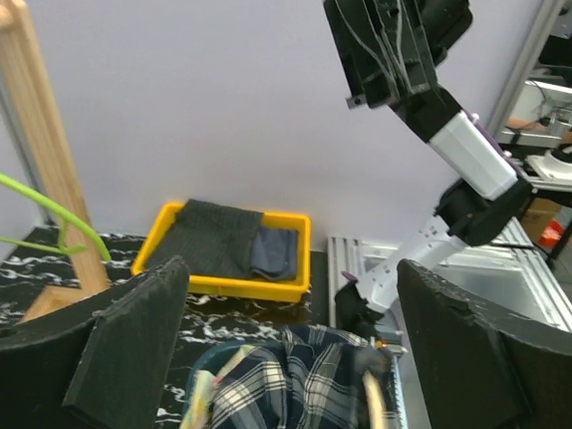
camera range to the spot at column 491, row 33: 67.9cm.
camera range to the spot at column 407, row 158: 88.1cm.
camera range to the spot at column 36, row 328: 7.8cm.
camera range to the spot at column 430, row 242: 60.3cm.
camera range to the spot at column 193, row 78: 80.0cm.
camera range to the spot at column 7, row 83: 49.0cm.
